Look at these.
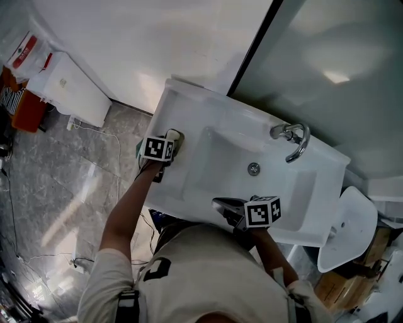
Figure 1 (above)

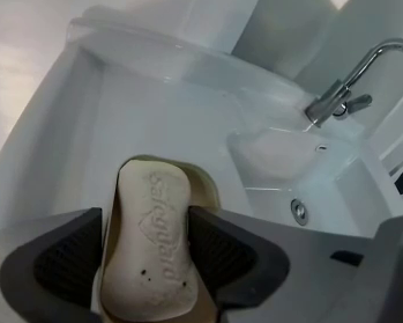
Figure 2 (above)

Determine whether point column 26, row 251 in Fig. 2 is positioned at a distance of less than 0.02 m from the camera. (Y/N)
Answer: N
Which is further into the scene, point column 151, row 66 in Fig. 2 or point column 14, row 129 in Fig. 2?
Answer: point column 151, row 66 in Fig. 2
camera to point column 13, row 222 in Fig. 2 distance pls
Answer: 0.06 m
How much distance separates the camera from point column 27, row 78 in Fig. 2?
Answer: 0.19 m
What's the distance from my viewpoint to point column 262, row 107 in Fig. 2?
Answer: 0.31 m
